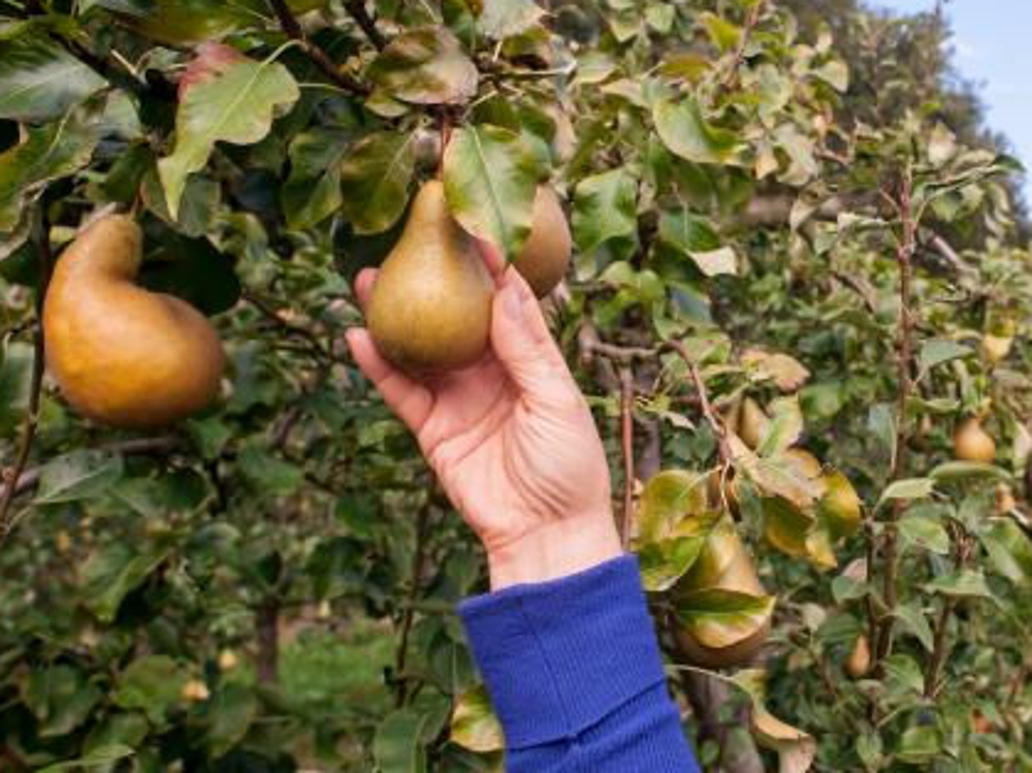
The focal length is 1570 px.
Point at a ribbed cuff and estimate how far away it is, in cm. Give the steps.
Position in the image: (565, 651)
Endpoints: (488, 690), (644, 606)
Size in pixels = √((644 - 488)² + (690 - 606)²) = 177 px
True size ≈ 8.5 cm
Depth = focal length · true size / size in pixels = 1570 · 8.5 / 177 = 75.4 cm
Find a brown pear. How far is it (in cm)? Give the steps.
Position in the image: (126, 336)
Endpoints: (72, 242), (176, 419)
Size in pixels = √((176 - 72)² + (419 - 242)²) = 205 px
True size ≈ 9.7 cm
Depth = focal length · true size / size in pixels = 1570 · 9.7 / 205 = 74.3 cm
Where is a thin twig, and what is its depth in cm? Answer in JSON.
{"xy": [1, 508], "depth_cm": 80.7}
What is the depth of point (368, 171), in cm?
69.9
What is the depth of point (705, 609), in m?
0.789
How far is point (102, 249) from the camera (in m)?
0.752
